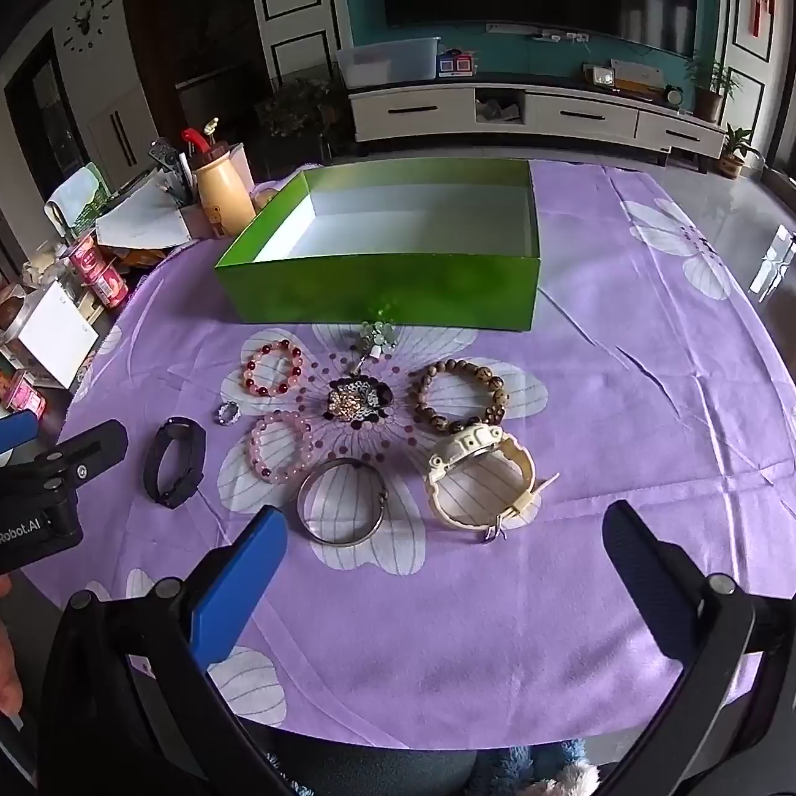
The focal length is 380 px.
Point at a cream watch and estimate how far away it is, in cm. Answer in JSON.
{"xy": [482, 438], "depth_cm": 21.0}
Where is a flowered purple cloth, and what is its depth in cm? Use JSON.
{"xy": [648, 382], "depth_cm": 27.0}
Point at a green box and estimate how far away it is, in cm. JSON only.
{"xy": [414, 241], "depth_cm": 38.5}
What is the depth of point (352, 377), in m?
0.289
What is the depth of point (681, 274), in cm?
34.5
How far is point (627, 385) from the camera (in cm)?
27.0
